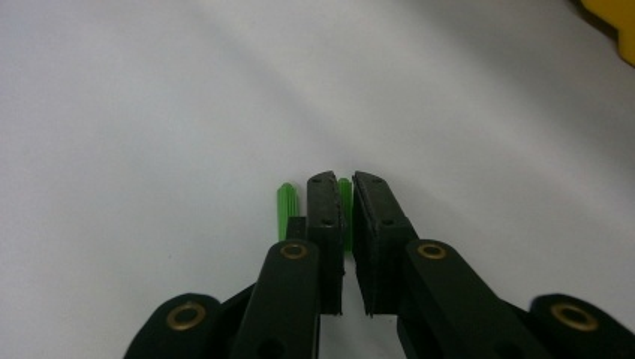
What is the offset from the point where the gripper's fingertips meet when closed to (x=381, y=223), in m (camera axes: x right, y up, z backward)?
(0.006, -0.003, 0.039)

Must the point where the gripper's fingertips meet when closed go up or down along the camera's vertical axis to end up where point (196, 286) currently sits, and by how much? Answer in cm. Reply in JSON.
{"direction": "down", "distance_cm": 2.9}

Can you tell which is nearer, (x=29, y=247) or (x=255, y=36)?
(x=29, y=247)

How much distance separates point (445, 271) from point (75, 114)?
0.141 m

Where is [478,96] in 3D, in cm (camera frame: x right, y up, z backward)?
(6.4, 3.3, -12.7)

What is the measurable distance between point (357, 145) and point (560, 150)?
0.076m

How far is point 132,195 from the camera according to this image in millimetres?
116

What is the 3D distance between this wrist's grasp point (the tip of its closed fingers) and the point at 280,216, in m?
0.023

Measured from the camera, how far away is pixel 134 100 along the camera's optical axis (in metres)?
0.127

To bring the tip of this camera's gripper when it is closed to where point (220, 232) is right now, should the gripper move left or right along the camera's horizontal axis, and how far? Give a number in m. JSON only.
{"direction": "left", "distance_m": 0.042}

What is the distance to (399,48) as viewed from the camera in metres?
0.134

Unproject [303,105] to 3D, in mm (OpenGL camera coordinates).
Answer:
(-5, 29, -126)

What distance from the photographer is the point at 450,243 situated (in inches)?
4.34

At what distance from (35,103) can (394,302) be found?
0.151 meters

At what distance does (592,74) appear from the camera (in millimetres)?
130

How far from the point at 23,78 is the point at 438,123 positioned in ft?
0.546

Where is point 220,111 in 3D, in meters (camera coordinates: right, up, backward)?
(-0.037, 0.026, -0.126)

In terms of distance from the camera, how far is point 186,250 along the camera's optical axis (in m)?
0.110

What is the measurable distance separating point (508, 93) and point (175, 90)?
0.132 m

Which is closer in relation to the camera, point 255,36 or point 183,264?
point 183,264

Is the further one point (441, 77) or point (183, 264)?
point (441, 77)

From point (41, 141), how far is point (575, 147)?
20.2 cm

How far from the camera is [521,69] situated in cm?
13.1

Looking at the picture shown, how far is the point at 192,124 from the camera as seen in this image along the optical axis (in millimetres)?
124

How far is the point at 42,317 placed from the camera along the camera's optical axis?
10.4cm
